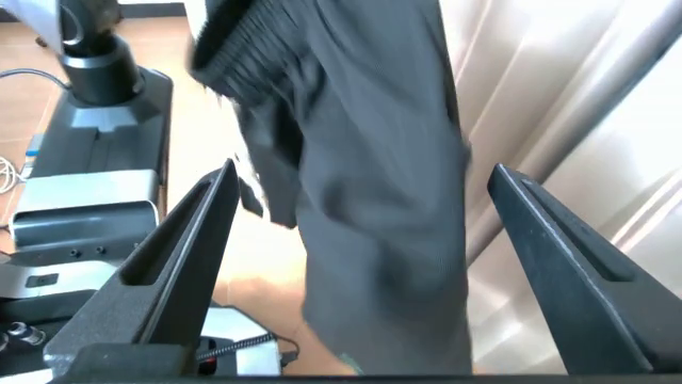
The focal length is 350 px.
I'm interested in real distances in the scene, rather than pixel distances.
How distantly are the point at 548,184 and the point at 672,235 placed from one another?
0.679 ft

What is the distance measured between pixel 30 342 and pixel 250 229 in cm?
109.3

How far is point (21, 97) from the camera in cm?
187.8

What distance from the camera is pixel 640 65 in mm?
488

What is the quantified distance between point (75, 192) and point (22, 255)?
0.270 ft

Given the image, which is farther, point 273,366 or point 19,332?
point 273,366

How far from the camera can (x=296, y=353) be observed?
100.2cm

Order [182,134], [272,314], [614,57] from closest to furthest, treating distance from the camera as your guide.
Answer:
1. [614,57]
2. [272,314]
3. [182,134]

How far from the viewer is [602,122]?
0.559m

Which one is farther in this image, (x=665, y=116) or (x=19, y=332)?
(x=665, y=116)

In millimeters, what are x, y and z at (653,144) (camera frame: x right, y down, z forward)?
(466, -73, 497)

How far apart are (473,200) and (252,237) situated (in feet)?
2.826

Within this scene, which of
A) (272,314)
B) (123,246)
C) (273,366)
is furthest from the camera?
(272,314)

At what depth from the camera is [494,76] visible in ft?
2.578

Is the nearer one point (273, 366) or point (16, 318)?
point (16, 318)

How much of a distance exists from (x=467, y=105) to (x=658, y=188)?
452mm

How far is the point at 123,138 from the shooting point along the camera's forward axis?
46.3 centimetres

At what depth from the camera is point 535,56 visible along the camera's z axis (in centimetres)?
66.9

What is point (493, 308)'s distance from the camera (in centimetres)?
104.9

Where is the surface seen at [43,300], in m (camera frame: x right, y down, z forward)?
(-0.295, 0.106, 0.340)

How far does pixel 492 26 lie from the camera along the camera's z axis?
0.746 meters

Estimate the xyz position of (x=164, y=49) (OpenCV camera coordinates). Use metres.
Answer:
(-1.039, -0.869, 2.043)

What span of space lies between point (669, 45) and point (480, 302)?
2.841ft
